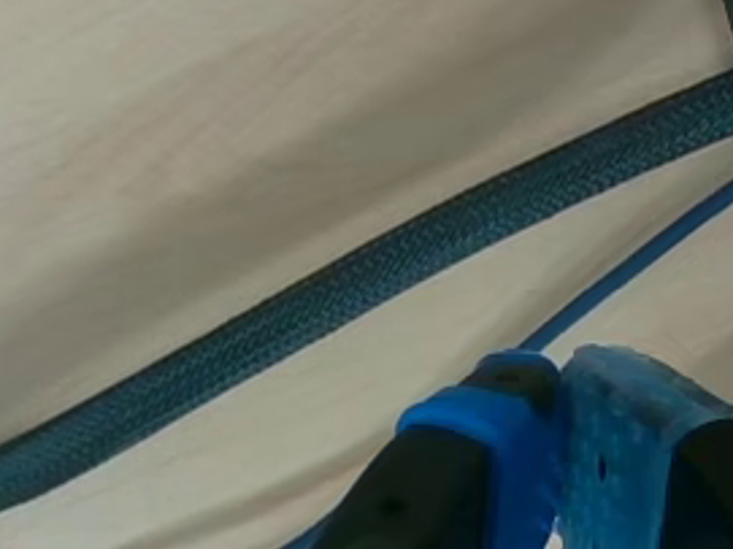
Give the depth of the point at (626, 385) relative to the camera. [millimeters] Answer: approximately 114 mm
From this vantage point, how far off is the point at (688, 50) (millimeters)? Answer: approximately 265 mm
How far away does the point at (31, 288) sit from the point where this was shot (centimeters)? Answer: approximately 27.2 cm
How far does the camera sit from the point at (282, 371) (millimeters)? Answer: approximately 283 mm
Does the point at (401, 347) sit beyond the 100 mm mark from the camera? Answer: yes
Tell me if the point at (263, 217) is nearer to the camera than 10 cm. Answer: no
